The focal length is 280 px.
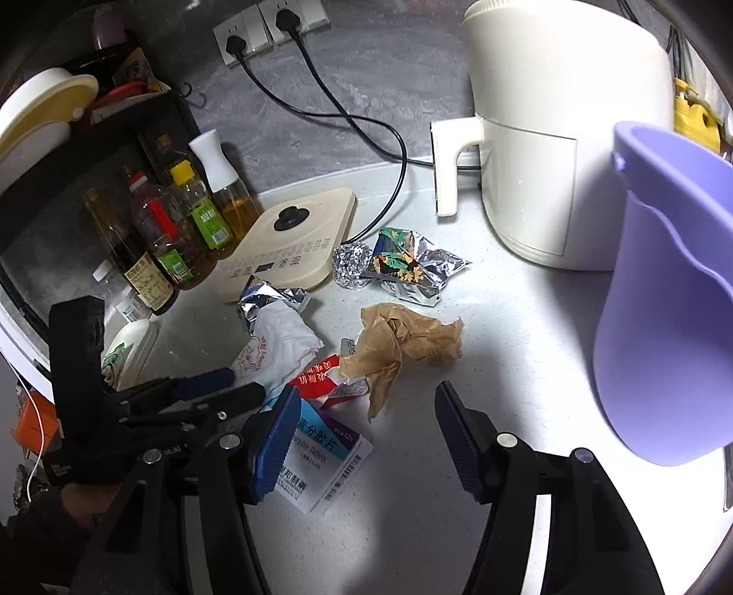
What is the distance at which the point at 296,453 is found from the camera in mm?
163

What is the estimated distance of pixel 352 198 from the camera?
39.3 cm

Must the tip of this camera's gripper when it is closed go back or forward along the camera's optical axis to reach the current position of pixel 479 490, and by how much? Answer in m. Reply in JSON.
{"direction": "back", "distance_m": 0.067}

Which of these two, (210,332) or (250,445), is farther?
(210,332)

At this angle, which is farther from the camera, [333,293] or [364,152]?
[364,152]

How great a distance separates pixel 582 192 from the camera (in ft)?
0.525

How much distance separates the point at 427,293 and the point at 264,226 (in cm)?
30.6

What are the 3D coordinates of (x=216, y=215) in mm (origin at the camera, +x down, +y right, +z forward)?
(-161, -248, 398)

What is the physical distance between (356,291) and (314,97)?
1.016 ft

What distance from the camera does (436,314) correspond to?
242 mm

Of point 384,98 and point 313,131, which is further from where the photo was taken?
point 313,131

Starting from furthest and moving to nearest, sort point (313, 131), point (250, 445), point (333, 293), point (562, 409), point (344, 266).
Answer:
point (313, 131)
point (333, 293)
point (344, 266)
point (562, 409)
point (250, 445)

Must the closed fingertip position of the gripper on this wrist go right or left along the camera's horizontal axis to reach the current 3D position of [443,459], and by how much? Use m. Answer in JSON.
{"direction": "right", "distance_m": 0.048}

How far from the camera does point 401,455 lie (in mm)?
169

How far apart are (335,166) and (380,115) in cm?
11.5

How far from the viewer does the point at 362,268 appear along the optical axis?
26.8cm

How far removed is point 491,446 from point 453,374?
13.0cm

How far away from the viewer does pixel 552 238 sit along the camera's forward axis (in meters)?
0.207

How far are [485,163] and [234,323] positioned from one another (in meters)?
0.336

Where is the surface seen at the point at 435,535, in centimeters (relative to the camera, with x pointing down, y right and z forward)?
(13.3, 4.1, 12.7)

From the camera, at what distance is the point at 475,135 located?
0.733ft

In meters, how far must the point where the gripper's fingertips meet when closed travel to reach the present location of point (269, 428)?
0.057

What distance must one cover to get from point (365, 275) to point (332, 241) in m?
0.085

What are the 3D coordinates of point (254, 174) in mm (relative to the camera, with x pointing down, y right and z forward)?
(-252, -204, 438)

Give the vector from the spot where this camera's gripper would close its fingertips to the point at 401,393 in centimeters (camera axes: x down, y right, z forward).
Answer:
(2.3, 2.4, 7.2)

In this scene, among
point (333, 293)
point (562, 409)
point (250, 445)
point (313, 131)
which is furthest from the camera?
point (313, 131)

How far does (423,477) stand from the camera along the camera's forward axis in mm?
155
